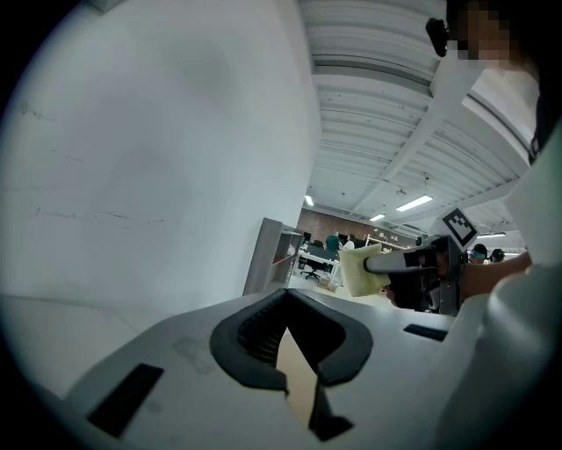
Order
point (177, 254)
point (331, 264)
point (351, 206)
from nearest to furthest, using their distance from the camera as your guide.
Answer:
point (177, 254)
point (331, 264)
point (351, 206)

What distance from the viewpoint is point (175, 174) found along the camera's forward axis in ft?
0.91

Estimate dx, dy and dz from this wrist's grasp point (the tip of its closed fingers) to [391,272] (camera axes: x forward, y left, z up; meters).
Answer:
(0.039, -0.145, -0.014)

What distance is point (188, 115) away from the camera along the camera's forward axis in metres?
0.24

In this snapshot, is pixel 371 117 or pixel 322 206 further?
pixel 322 206

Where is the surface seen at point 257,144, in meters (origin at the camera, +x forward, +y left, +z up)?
(0.554, 0.111, 0.367)

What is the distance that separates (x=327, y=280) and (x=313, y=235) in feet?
5.65

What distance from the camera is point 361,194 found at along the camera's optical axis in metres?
3.46

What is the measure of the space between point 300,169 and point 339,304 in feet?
4.41

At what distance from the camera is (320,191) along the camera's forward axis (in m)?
4.22

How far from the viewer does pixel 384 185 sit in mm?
2371

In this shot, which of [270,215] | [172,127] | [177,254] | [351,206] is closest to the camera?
[172,127]

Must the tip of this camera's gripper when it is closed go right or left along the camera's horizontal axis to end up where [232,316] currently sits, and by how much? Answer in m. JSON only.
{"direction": "left", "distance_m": 0.036}

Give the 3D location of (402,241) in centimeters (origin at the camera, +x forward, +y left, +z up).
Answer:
(399.2, -457.7, -65.1)

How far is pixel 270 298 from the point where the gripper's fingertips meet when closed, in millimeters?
24

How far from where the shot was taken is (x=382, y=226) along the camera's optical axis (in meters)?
4.26

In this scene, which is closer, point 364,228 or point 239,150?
point 239,150

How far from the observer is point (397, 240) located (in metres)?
4.05

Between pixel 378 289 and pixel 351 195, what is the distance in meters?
4.21

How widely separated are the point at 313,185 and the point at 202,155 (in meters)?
4.07

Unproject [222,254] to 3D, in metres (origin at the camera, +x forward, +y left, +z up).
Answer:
(0.545, 0.259, -0.133)

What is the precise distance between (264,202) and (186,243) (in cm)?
49.9

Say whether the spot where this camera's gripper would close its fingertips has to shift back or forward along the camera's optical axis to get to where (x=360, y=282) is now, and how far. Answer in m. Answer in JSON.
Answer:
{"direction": "forward", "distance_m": 0.063}

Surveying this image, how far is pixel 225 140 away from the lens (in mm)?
388

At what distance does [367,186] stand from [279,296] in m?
3.62

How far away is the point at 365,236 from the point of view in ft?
14.01

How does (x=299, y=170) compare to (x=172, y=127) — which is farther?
(x=299, y=170)
